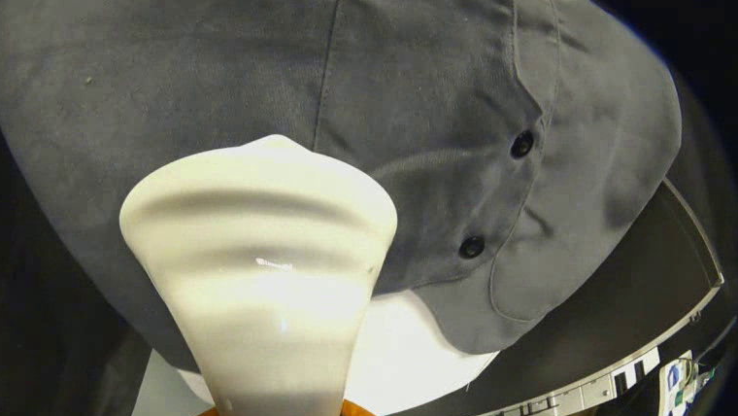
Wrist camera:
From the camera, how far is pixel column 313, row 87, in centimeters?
9.0 cm
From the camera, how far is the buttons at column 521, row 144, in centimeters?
11.6 cm
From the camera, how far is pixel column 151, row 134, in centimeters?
8.2 cm
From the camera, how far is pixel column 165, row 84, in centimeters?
7.5 cm
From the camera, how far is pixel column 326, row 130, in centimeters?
9.8 cm
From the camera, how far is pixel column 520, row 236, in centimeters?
15.6 cm
